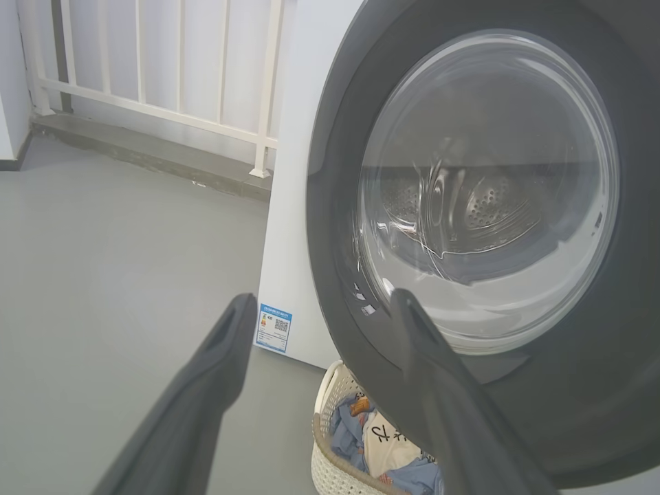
Input: Depth to the white railing at (181, 68), please.
Output: It's about 1.46 m away.
Input: Looking at this photo, what's the depth of the blue label sticker at (273, 327)?
Output: Roughly 0.69 m from the viewpoint.
Input: need distance the blue label sticker at (273, 327) to the white railing at (181, 68)
Output: About 1.31 m, straight-line.
Input: how far between the low step at (154, 150) and the basket at (324, 467)
Output: Approximately 1.59 m.
Input: Camera distance of the basket at (324, 467)?
Output: Roughly 0.45 m.
Input: How far is it from the point at (33, 84) over to the point at (117, 36)?
Output: ~0.48 m
